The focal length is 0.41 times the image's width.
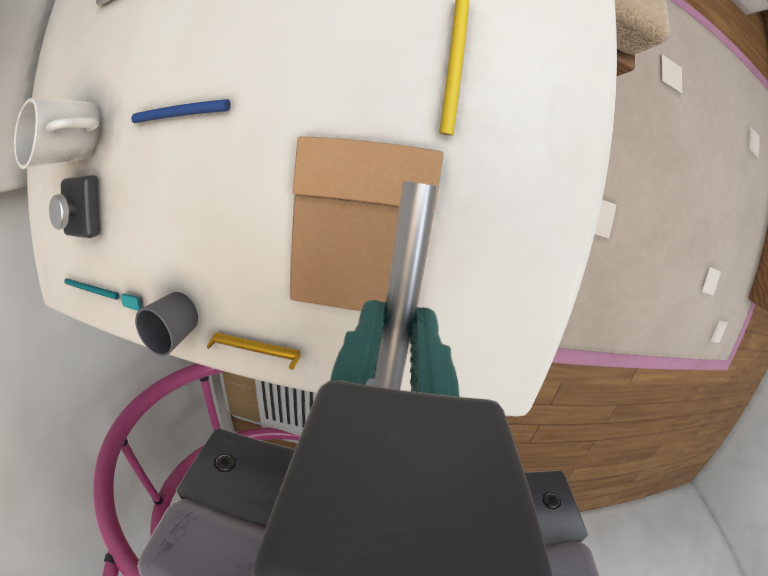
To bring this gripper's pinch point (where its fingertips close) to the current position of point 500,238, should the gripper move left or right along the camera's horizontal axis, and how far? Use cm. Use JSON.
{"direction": "right", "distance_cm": 9.4}

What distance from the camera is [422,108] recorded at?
225 millimetres

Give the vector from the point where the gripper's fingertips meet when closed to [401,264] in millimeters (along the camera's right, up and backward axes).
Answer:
(0, 27, 23)

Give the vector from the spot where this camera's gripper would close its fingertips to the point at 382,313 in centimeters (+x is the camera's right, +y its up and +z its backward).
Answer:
(-0.8, 0.4, 1.7)

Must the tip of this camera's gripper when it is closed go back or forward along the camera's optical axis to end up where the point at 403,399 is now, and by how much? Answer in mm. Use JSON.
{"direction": "back", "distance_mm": 121}

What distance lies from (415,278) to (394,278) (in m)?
0.010

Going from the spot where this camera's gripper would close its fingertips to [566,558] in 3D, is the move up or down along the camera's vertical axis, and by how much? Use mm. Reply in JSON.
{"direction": "down", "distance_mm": 32}

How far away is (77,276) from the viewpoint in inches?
12.30

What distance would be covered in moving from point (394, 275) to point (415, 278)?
0.010m

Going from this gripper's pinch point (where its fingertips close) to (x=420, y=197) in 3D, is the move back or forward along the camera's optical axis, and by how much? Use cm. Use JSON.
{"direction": "back", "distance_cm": 3.5}

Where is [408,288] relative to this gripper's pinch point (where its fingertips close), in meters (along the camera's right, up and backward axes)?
(0.004, 0.016, 0.020)

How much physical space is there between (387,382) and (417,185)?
0.341 ft

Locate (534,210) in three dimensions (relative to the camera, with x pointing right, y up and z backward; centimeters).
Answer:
(13.1, 6.8, -24.7)

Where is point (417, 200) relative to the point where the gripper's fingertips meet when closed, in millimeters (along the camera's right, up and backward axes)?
(7, 55, 34)

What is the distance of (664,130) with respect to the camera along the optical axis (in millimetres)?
755

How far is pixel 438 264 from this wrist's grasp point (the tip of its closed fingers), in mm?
117

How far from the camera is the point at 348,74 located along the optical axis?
0.218 meters

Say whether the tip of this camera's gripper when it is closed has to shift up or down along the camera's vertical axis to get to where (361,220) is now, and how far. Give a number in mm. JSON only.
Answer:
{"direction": "up", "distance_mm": 73}

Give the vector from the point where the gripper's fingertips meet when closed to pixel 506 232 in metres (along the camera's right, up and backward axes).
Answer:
(0.099, 0.064, -0.088)

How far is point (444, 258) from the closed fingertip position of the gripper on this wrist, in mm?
118
